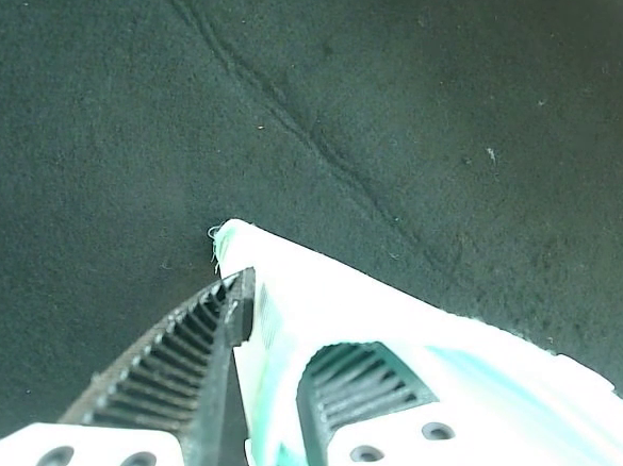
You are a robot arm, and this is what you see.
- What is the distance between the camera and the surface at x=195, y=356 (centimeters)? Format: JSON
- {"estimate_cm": 10.4}
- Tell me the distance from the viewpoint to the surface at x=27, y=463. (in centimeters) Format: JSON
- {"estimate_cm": 7.0}
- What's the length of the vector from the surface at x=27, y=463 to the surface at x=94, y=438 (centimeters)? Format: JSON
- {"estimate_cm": 0.9}
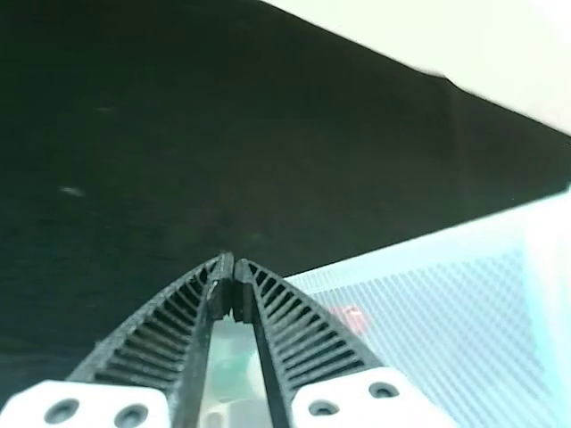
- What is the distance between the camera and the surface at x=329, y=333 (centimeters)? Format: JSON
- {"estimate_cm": 9.8}
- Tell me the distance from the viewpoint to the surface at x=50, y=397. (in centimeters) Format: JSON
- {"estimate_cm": 7.4}
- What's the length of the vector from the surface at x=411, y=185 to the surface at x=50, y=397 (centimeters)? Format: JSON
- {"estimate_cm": 29.9}
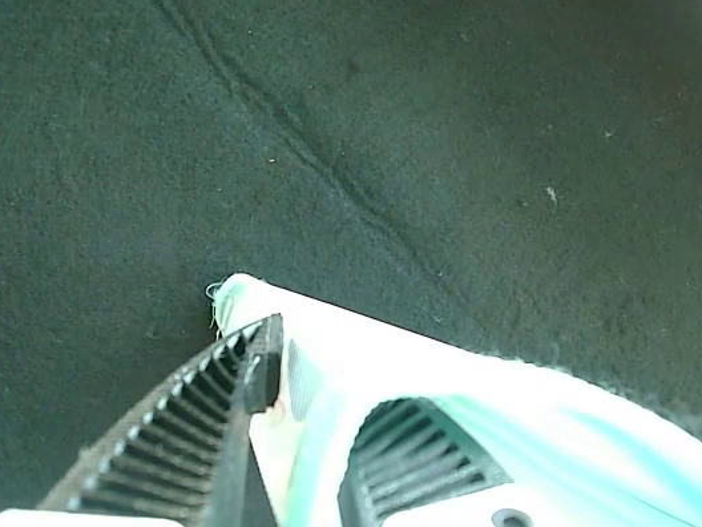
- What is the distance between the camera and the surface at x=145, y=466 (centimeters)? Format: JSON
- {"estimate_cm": 8.9}
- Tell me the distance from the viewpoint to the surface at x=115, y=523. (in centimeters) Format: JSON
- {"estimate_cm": 7.4}
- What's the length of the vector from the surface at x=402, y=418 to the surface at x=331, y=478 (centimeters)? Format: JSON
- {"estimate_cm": 1.5}
